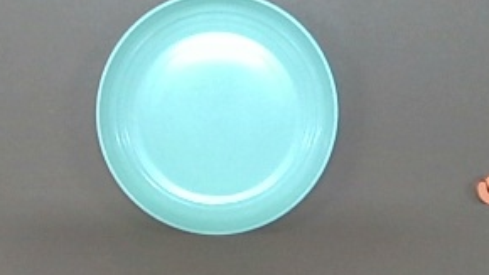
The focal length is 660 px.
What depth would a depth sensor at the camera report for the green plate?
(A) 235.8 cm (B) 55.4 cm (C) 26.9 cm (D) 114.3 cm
B
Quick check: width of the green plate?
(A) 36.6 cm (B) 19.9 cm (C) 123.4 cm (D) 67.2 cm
B
